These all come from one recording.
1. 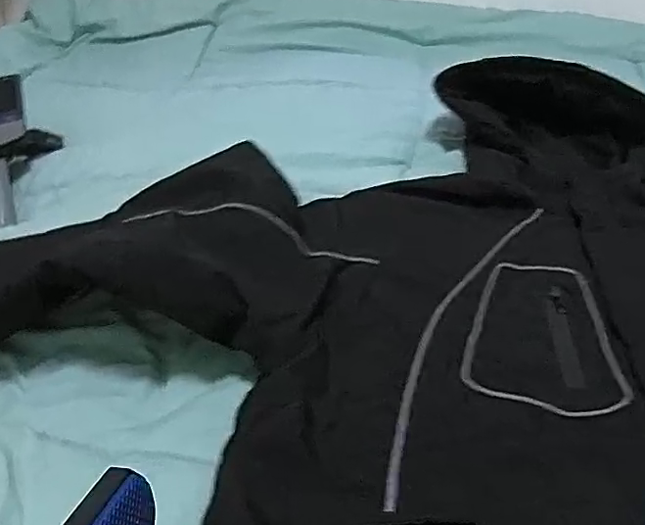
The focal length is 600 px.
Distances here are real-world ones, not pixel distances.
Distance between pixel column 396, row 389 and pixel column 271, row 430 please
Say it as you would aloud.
Nine centimetres
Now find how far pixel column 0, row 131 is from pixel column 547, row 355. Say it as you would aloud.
Sixty-one centimetres
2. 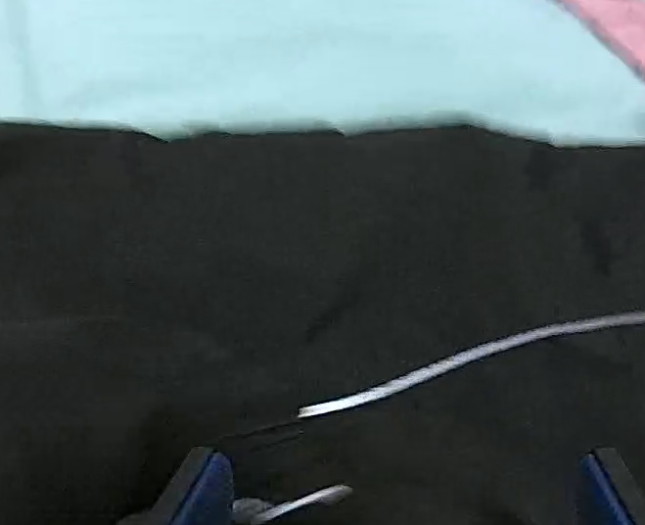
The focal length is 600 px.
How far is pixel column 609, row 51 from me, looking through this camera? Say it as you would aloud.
Forty-six centimetres
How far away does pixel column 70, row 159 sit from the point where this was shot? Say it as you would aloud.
Twenty-four centimetres
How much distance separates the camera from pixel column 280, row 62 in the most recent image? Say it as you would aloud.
Thirty-two centimetres
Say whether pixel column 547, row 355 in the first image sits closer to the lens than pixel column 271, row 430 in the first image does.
No
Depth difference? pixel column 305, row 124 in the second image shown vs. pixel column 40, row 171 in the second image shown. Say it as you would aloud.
Five centimetres
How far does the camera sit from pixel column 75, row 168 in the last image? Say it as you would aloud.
Twenty-four centimetres
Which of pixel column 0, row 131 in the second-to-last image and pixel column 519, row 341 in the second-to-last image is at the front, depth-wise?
Pixel column 519, row 341 in the second-to-last image
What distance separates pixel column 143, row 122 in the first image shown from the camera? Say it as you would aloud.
Seventy-six centimetres
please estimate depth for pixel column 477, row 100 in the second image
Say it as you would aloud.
Thirty-five centimetres
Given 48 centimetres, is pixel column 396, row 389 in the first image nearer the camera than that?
Yes
